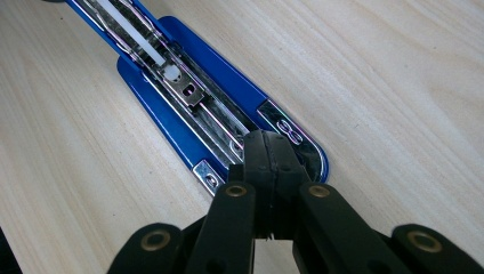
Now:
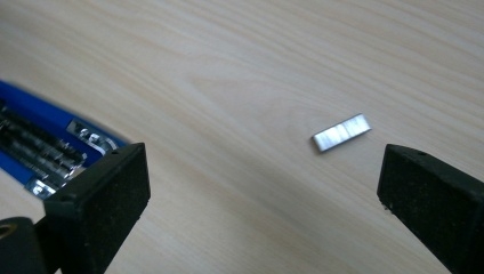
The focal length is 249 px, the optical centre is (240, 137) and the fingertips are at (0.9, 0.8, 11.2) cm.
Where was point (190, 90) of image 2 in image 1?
[425, 102]
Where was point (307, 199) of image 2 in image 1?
out of view
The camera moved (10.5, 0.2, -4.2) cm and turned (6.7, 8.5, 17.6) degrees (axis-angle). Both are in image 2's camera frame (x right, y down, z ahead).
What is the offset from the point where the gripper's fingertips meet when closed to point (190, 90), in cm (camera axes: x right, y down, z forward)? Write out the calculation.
Match in image 1: (425, 102)
Lens distortion: small
With the camera's turn undone = (425, 102) rotated by (-6.7, -8.5, -17.6) degrees = (358, 89)
Parallax in x = 358 - 190 = 168 px
Pixels from centre = 358 - 240 = 118 px
Depth = (focal length * move right - pixels from centre * move ahead) / parallax = (249 * 10.5 - 118 * (-4.2)) / 168 = (2614.5 - (-495.6)) / 168 = 3110.1 / 168 = 18.5 cm
Right of the camera = (x - centre x) * depth / focal length = (190 - 240) * 18.5 / 249 = -3.7 cm
Down from the camera = (y - centre y) * depth / focal length = (90 - 137) * 18.5 / 249 = -3.5 cm
From the fingertips = (right, down, depth) - fingertips = (-3.7, -3.5, 18.5) - (0.9, 0.8, 11.2) = (-4.6, -4.3, 7.3) cm
Is that point where the fingertips would close? no
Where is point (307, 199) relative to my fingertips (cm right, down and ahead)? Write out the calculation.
Match in image 1: out of view, so can't triangulate
Estimated depth ≈ 15.9 cm
Right of the camera = (x - centre x) * depth / focal length = (307 - 240) * 15.9 / 249 = 4.3 cm
Down from the camera = (y - centre y) * depth / focal length = (199 - 137) * 15.9 / 249 = 4.0 cm
From the fingertips = (right, down, depth) - fingertips = (4.3, 4.0, 15.9) - (0.9, 0.8, 11.2) = (3.4, 3.2, 4.7) cm
Is that point where the fingertips would close? no
